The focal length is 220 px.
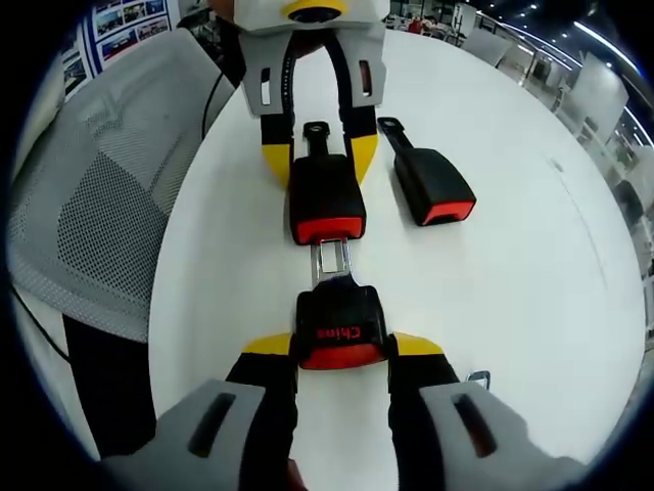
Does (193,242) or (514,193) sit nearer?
(193,242)

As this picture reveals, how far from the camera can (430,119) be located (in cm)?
24.7

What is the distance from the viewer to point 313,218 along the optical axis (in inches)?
5.09

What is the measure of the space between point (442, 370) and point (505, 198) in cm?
21.8

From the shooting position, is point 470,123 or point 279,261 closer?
point 279,261

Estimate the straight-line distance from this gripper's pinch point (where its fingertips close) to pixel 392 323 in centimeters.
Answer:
3.6

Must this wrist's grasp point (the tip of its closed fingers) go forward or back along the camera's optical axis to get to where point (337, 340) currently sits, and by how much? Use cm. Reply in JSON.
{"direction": "back", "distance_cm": 2.4}

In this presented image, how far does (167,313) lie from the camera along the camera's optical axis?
0.124 meters

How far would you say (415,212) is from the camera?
15.9 centimetres

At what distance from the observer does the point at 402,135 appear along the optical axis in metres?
0.201

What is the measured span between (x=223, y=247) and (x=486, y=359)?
0.217 m

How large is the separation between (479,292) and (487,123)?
32.0 cm

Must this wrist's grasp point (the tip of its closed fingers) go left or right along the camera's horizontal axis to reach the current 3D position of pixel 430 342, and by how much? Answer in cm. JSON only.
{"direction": "right", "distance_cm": 4.3}

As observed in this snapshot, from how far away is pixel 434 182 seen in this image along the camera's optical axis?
5.79 inches

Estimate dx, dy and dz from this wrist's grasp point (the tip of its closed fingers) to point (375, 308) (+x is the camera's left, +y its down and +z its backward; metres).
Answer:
(-0.019, -0.027, 0.012)

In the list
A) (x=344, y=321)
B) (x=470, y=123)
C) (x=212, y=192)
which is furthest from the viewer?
(x=470, y=123)

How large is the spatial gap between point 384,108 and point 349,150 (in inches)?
6.67

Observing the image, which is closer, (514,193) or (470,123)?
(514,193)

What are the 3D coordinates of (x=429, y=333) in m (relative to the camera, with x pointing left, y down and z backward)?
(-0.063, 0.059, -0.125)

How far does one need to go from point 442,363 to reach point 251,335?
110 mm

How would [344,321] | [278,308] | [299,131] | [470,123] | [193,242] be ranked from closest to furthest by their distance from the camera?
[344,321]
[278,308]
[193,242]
[299,131]
[470,123]

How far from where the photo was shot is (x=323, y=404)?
10.4cm

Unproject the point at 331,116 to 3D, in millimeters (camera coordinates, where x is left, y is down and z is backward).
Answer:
(2, -161, -238)

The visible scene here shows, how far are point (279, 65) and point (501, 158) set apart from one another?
30.2 centimetres

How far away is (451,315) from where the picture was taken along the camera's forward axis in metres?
0.130

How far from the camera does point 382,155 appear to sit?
0.665 feet

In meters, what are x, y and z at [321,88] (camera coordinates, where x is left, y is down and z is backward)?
(0.020, -0.253, -0.284)
